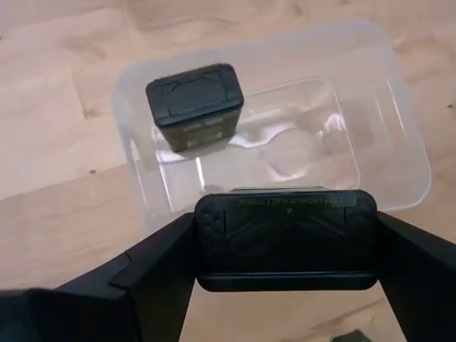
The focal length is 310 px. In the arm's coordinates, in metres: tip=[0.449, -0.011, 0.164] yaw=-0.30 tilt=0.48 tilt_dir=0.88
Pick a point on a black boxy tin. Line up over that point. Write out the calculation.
Black boxy tin: at (196, 98)
Where the gripper would land: (279, 227)
Error right in the image: about -0.029 m
Error up in the image: about 0.074 m
Image right, in the arm's axes = (cos(yaw), sin(yaw)) = (cos(-0.30), sin(-0.30)) = (0.955, -0.296)
Image up, in the arm's axes = (-sin(yaw), cos(yaw)) = (0.296, 0.955)
Move = error right * image right + error up * image up = -0.029 * (0.955, -0.296) + 0.074 * (0.296, 0.955) = (-0.006, 0.079) m
Target = tip + move = (0.449, -0.011) + (-0.006, 0.079) = (0.443, 0.068) m
Length of the move = sqrt((-0.006)^2 + 0.079^2) = 0.079 m
Lined up before the move (within 0.02 m)? 0.079 >= 0.02, so no
